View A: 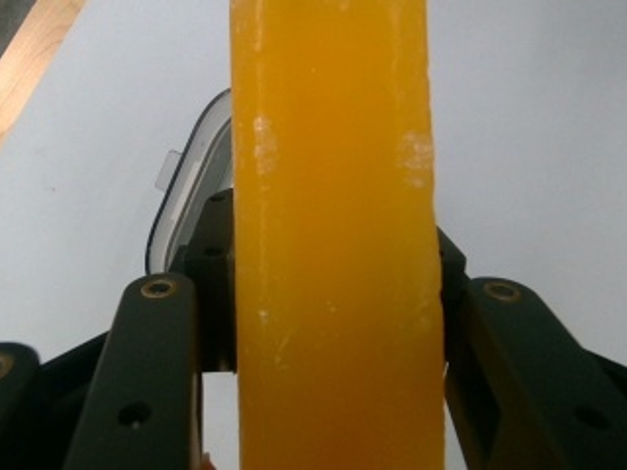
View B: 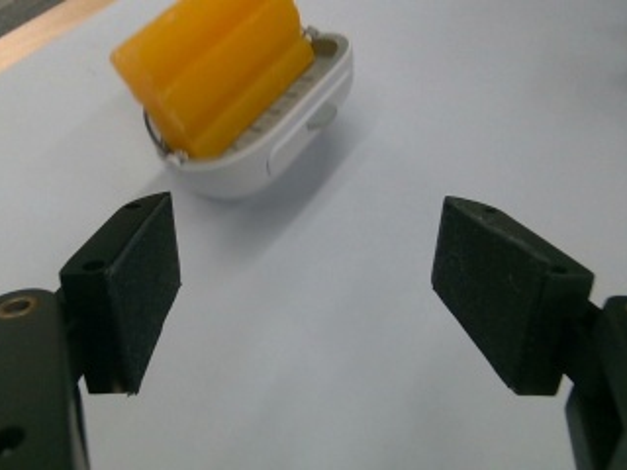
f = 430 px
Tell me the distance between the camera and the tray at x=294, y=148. roughly 23.3 centimetres
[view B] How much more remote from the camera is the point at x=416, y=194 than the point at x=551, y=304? roughly 19.4 centimetres
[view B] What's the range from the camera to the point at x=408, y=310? roughly 23.9 centimetres
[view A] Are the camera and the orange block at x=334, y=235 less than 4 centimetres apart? no
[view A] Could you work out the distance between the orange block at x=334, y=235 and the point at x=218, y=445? roughly 20.2 centimetres
